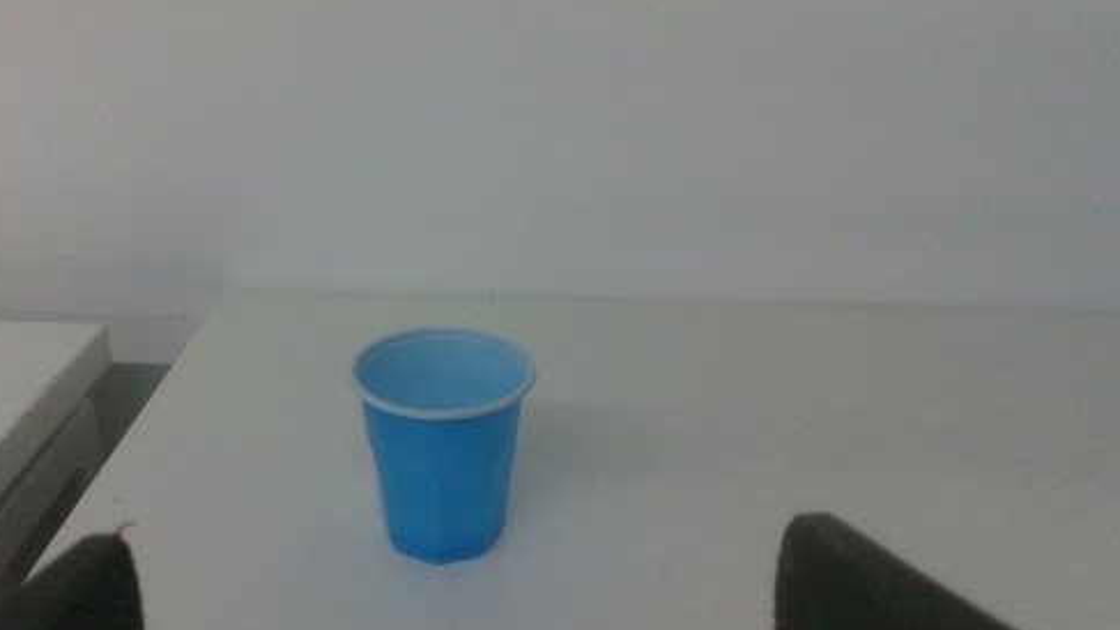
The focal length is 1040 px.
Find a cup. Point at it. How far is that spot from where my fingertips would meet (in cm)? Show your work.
Where the fingertips would meet: at (469, 588), depth: about 11.9 cm
Cup: at (442, 447), depth: about 37.2 cm
Ahead = object depth - fingertip depth = 37.2 - 11.9 = 25.3 cm
Right of the fingertips: about -0.2 cm
Down from the fingertips: about 1.0 cm
Distance = sqrt(ahead^2 + right^2 + down^2) = sqrt(25.3^2 + (-0.2)^2 + 1.0^2) = 25.3 cm
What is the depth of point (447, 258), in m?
0.64
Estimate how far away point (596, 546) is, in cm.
41.9
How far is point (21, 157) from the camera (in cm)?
63.3
